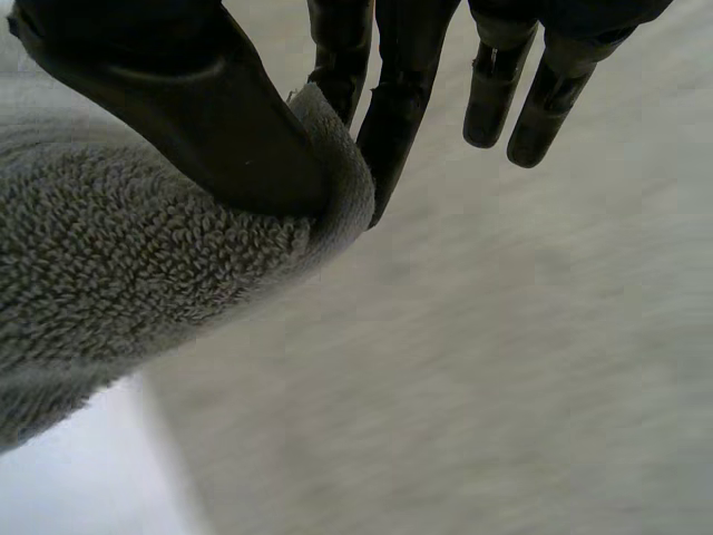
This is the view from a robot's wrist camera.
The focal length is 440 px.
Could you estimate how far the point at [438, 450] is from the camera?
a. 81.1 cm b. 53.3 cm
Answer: b
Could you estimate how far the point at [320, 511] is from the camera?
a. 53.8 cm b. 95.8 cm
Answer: a
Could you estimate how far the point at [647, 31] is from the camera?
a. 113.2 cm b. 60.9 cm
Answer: b
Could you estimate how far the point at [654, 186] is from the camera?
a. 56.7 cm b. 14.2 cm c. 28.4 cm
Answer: a
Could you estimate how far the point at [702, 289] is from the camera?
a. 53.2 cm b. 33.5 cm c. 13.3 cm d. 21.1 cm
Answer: a
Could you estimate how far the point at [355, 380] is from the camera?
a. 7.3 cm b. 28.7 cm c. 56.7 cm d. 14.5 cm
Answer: c
